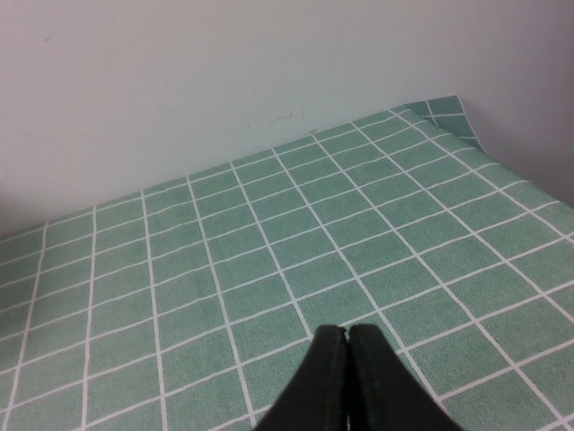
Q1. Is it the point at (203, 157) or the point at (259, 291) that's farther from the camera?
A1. The point at (203, 157).

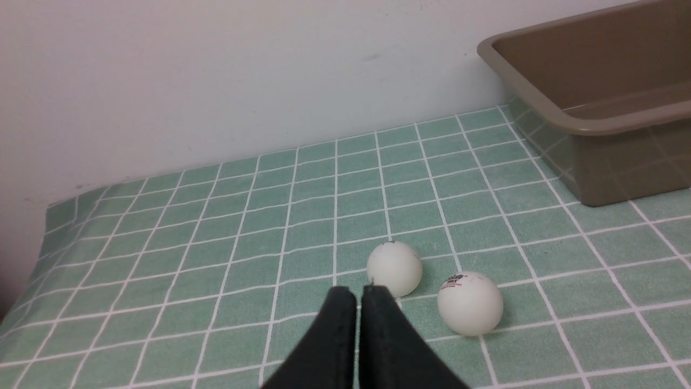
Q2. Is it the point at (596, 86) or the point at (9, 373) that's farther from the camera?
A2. The point at (596, 86).

